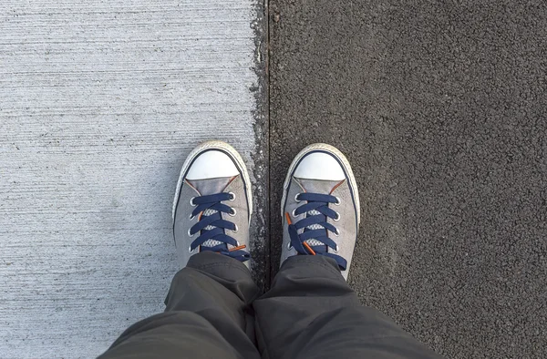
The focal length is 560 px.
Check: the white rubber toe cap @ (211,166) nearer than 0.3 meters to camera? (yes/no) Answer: no
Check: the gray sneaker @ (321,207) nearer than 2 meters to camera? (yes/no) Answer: yes
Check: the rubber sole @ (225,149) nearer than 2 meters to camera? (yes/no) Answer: yes
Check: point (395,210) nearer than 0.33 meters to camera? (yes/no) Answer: no
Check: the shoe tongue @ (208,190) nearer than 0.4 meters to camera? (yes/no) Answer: no
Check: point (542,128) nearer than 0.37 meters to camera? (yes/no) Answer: no
